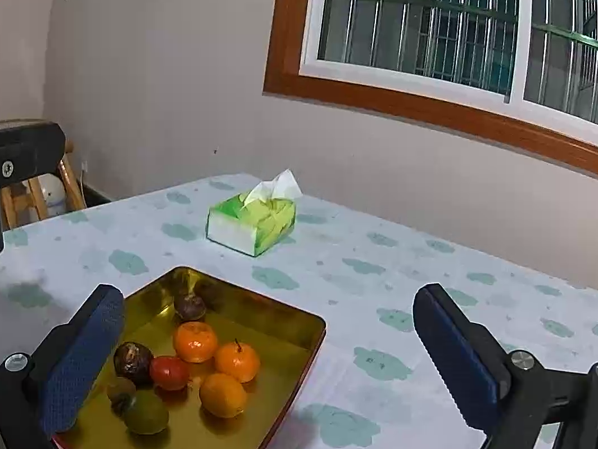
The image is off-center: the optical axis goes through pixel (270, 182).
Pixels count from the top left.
Q: camera frame is x right, y up, z forward. where is the tissue pack, in millimeters?
A: (-31, -52, 507)
